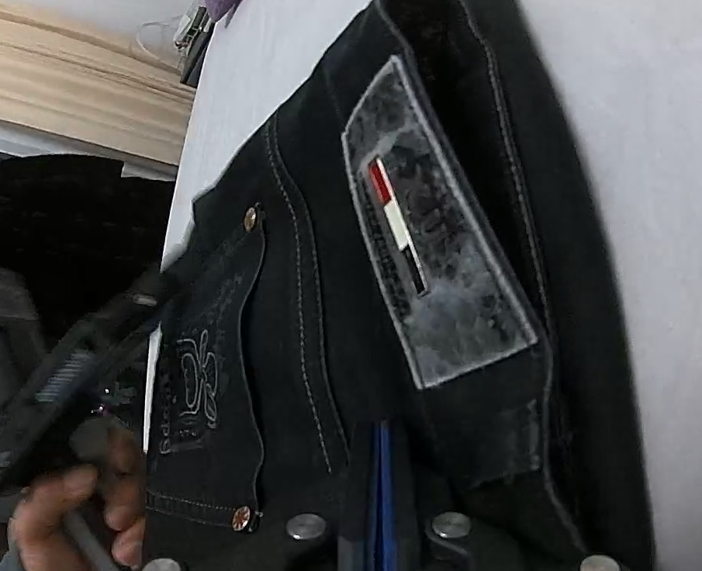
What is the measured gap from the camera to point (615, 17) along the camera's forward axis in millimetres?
116

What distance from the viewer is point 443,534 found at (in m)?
0.078

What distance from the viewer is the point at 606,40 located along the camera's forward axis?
0.117m

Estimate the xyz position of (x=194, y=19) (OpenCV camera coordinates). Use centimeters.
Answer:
(-69.1, -114.9, 176.7)

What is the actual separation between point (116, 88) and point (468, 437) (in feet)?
7.037

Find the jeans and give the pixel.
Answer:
(461, 205)

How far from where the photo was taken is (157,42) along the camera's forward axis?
6.857 feet

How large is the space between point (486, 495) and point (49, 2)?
8.656 feet

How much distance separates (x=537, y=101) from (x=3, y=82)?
216.1 centimetres

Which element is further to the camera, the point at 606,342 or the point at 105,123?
the point at 105,123

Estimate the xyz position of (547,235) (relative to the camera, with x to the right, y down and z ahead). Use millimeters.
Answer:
(48, -13, 111)

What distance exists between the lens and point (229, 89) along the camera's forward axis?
0.585 m

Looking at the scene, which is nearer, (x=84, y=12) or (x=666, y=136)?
(x=666, y=136)

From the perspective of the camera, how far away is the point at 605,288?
0.104 meters

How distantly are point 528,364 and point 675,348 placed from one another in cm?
3.4

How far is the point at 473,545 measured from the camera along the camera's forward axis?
73 millimetres

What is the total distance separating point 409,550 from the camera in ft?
0.251

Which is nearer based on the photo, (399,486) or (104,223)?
(399,486)
